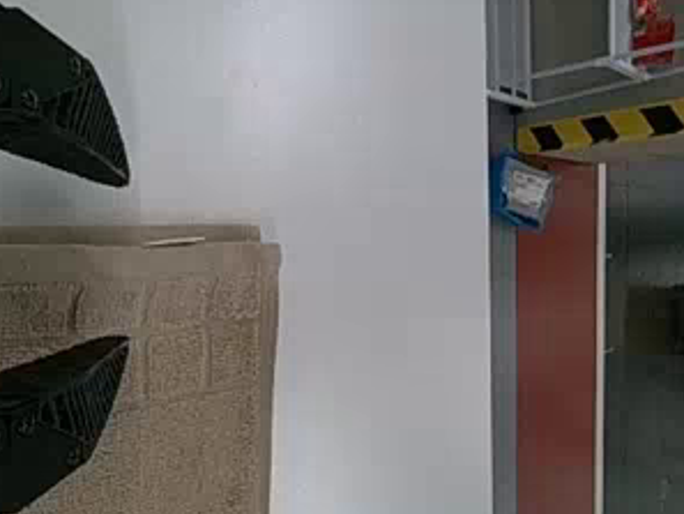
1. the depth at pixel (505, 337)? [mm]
Around 2109 millimetres
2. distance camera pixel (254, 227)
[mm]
Around 259 millimetres
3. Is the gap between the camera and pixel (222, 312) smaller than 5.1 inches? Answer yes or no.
No
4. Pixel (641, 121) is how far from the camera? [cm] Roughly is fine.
Around 174 centimetres
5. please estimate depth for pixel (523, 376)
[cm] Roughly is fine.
Around 224 centimetres
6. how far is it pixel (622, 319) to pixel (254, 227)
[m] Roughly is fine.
Around 3.25 metres
